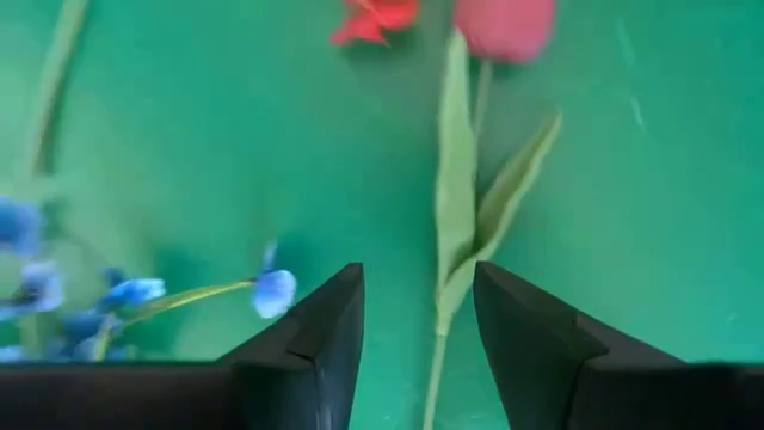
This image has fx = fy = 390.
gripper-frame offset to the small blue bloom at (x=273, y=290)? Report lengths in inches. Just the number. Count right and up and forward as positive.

(-2.4, -1.8, 2.6)

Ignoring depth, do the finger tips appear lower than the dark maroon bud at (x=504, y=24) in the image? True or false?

true

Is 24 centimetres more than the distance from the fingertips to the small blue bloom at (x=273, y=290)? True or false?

true

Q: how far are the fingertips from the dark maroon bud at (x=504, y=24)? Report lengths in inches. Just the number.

4.5

